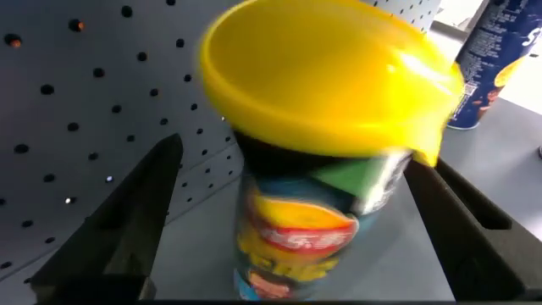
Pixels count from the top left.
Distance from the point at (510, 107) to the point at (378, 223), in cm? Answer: 30.8 cm
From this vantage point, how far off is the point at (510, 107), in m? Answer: 0.400 m
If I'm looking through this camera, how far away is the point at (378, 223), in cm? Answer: 27.2 cm
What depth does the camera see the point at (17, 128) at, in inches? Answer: 6.4 in
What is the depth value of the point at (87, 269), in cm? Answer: 6.5 cm
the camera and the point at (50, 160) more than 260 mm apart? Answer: no
